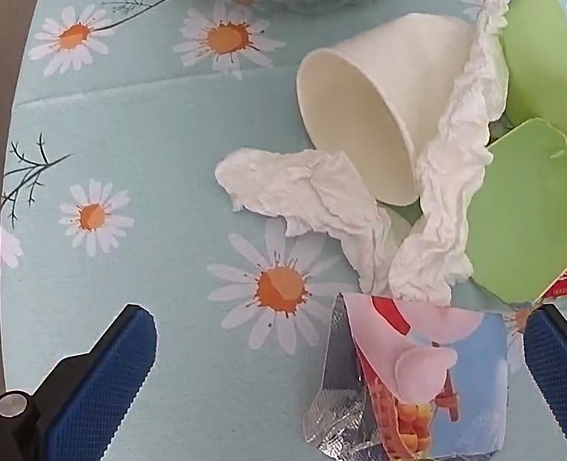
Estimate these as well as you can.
How far does the tipped white paper cup near 377,106 lie from the point of view of this shot? Answer: 184 millimetres
Where in the image do you see a colourful foil pouch, and how far from the camera (in millimetres)? Answer: 429,389, 172 millimetres
Could you figure out which of point 521,276 and point 63,147 is farther away? Answer: Point 63,147
Quick one: depth of point 523,10? Answer: 181 millimetres
